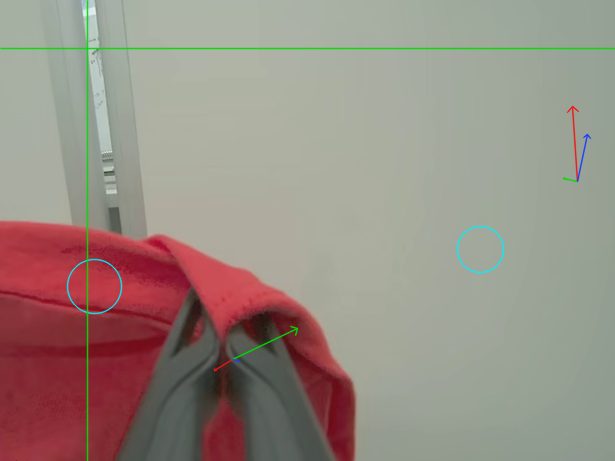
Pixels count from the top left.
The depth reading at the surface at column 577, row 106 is 458 mm.
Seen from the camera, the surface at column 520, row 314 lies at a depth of 481 mm.
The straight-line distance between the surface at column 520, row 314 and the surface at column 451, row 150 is 170 mm.
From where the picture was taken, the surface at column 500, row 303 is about 480 mm away.
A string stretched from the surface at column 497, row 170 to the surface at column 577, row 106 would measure 83 mm.
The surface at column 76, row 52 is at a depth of 444 mm.
